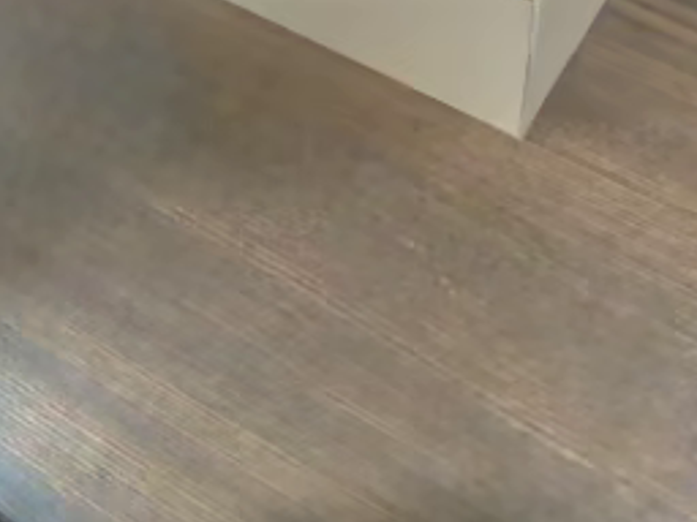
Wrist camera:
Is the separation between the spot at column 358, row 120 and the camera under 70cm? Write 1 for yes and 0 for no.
1
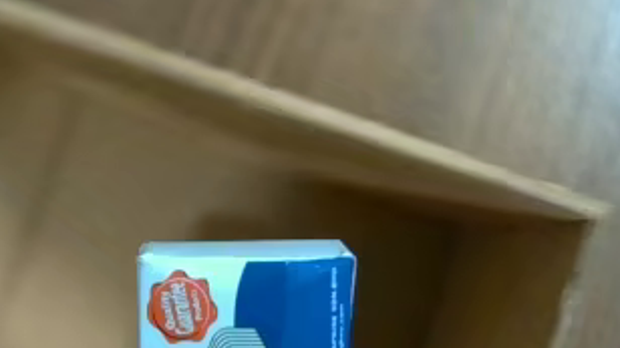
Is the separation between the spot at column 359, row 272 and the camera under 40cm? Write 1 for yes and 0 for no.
1
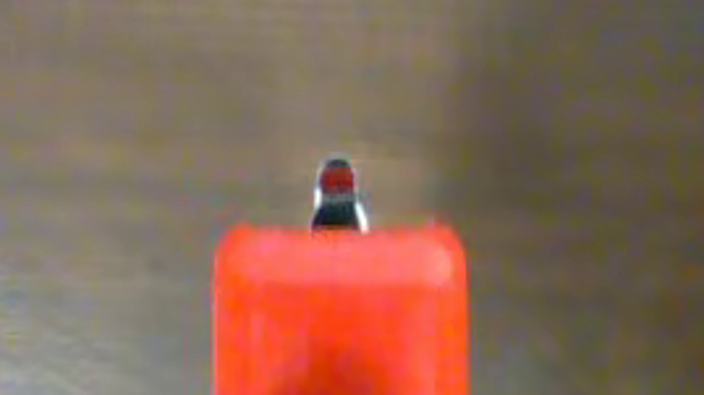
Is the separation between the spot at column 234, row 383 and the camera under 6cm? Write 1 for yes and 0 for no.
0
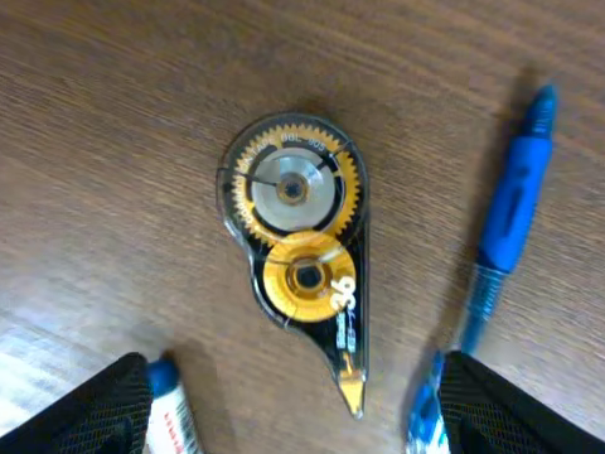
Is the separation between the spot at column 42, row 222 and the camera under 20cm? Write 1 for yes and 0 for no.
1
